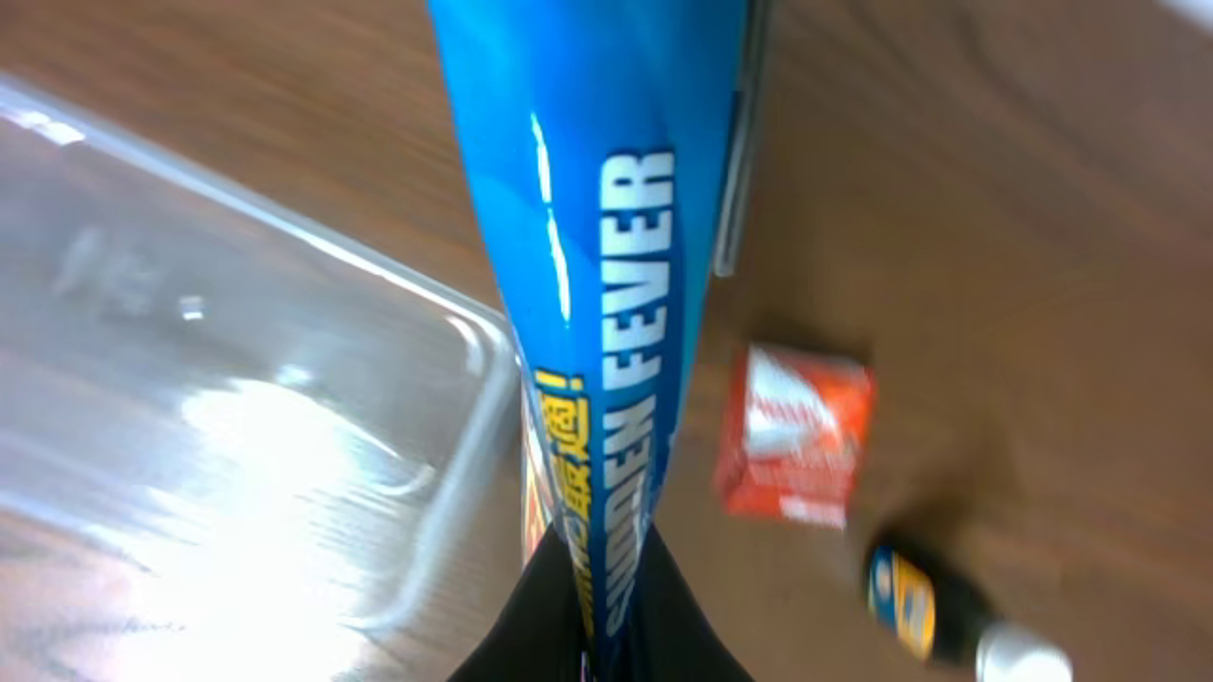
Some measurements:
Check whether the red packet at pixel <798, 413> measures more than 40 mm from side to side. Answer yes or no.
Yes.
